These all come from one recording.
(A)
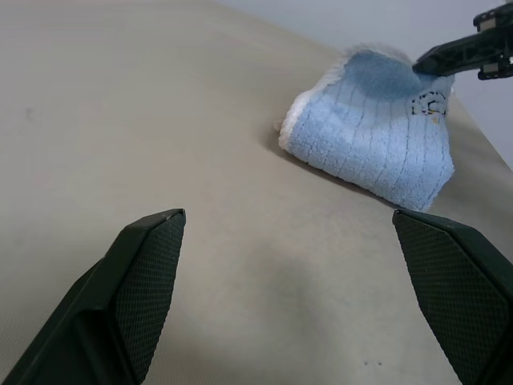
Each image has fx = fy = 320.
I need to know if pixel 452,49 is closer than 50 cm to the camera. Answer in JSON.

{"result": true}

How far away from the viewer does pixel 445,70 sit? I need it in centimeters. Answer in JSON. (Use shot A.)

{"result_cm": 26.0}

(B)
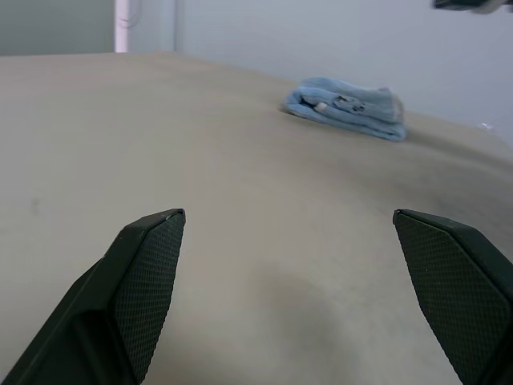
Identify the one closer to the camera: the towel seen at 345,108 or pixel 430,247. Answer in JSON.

{"result": "pixel 430,247"}

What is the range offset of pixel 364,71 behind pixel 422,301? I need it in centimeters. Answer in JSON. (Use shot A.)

{"result_cm": 18.4}

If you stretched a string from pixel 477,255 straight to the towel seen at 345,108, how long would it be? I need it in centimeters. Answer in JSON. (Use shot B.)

{"result_cm": 43.2}

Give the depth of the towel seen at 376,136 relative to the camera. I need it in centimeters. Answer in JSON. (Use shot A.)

{"result_cm": 21.4}

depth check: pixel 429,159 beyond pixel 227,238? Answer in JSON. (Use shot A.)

{"result": true}

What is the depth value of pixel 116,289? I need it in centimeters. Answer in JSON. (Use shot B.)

{"result_cm": 6.0}

